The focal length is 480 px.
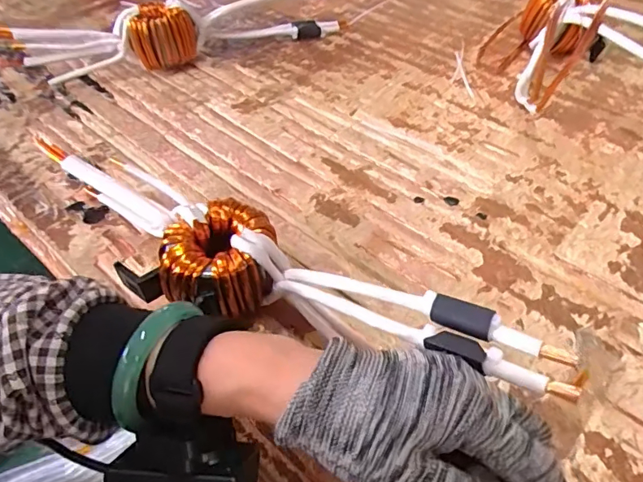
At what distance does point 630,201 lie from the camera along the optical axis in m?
0.429

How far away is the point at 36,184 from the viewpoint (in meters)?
0.489

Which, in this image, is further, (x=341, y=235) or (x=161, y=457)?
(x=341, y=235)

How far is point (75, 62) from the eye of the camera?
0.619m

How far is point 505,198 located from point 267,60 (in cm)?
36.6

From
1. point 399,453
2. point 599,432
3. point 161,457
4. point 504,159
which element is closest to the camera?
point 399,453

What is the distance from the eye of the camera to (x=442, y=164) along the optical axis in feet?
1.564

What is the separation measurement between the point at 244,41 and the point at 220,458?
57.0 centimetres

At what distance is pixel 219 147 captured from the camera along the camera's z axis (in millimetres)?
517

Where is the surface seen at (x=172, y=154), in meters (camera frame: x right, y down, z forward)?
(-0.158, -0.092, 0.512)

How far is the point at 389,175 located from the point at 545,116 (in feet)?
0.643

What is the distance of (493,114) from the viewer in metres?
0.524

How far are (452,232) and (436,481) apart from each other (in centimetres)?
25.7

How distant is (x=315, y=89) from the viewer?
57.8 cm

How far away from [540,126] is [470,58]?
0.478 feet

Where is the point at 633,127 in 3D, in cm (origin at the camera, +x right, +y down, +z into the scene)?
(33.0, -12.0, 49.9)

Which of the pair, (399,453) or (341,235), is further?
(341,235)

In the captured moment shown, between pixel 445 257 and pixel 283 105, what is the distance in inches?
11.17

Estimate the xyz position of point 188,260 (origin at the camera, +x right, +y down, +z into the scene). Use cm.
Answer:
(-9.2, 1.3, 33.4)

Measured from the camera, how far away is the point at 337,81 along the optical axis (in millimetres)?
586

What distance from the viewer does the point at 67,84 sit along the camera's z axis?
614mm

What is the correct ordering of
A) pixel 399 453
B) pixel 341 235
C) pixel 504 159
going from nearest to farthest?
pixel 399 453, pixel 341 235, pixel 504 159

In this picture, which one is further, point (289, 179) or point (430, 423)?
point (289, 179)
